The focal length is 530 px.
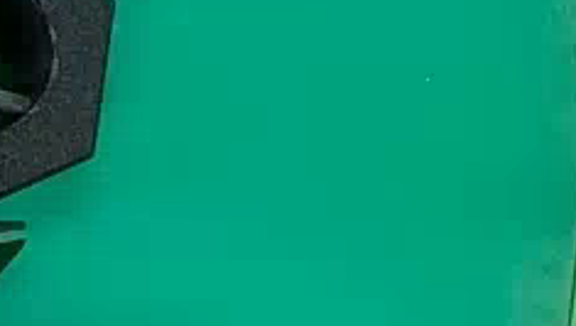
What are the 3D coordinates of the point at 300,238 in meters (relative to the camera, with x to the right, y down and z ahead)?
(0.011, 0.075, 0.526)

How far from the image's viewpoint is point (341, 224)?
540 mm

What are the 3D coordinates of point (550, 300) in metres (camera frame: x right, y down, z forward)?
(0.295, 0.156, 0.624)

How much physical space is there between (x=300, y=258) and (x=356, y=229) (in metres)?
0.066

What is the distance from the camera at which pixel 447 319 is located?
0.585m

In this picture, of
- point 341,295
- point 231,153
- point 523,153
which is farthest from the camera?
point 523,153

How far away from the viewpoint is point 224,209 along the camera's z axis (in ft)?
1.642

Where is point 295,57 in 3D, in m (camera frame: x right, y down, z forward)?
(0.006, -0.102, 0.517)

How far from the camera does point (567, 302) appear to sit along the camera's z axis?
62.9 centimetres

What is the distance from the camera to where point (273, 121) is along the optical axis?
51.3 cm

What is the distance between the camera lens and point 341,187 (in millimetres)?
539

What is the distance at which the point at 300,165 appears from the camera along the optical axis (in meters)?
0.523

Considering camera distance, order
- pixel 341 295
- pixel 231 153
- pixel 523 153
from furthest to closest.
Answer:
pixel 523 153, pixel 341 295, pixel 231 153

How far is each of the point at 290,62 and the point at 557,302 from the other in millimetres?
412

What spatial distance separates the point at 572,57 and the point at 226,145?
1.333ft

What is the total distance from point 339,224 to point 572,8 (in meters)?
0.361

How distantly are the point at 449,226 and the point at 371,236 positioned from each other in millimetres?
92

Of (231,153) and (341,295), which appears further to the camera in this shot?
(341,295)

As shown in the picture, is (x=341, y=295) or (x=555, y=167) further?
(x=555, y=167)

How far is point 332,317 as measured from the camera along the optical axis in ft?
1.774

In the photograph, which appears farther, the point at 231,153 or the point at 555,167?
the point at 555,167

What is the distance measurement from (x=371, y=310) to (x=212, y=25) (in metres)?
0.326

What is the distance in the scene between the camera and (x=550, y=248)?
0.621 metres
